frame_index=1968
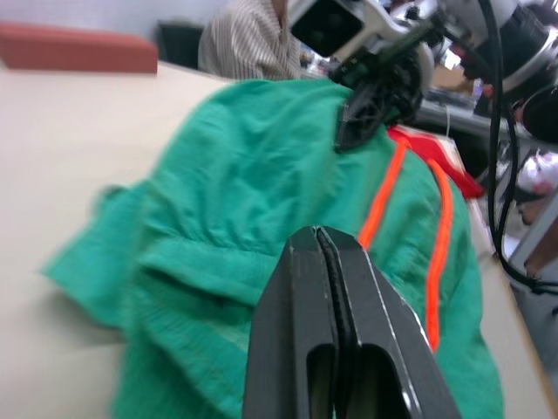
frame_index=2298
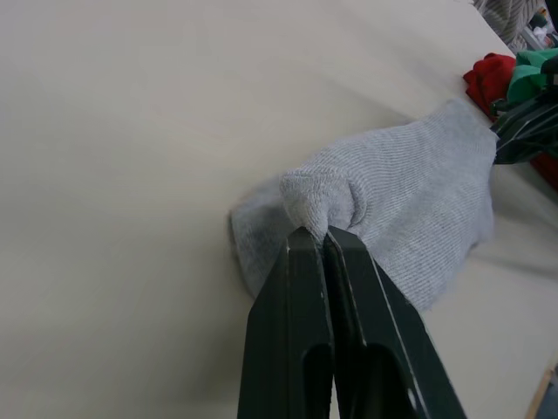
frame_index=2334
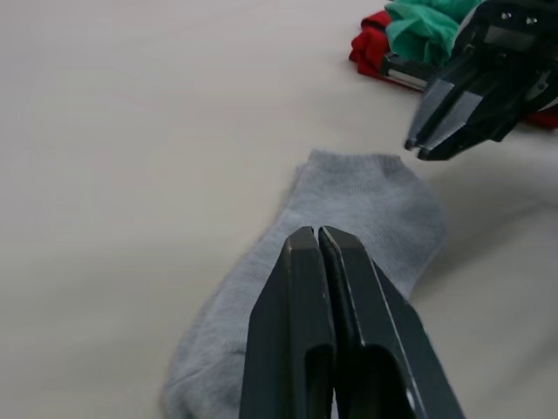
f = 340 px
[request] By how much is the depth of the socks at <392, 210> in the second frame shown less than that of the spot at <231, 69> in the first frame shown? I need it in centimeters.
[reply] 86.9 cm
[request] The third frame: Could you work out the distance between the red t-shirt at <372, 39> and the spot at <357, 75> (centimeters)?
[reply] 3.5 cm
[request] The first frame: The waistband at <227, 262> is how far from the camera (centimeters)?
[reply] 13.0 cm
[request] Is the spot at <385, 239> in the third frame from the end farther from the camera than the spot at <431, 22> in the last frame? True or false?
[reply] false
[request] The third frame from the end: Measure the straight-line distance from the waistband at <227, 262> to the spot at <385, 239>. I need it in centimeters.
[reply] 7.7 cm
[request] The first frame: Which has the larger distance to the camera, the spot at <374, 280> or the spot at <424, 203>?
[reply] the spot at <424, 203>
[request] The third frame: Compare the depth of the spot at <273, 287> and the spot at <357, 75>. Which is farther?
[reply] the spot at <357, 75>
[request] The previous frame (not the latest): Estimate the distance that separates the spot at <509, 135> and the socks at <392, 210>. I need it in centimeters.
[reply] 14.6 cm
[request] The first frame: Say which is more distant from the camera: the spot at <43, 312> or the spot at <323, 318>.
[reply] the spot at <43, 312>
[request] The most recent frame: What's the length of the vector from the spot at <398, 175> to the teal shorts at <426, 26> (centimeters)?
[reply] 16.9 cm
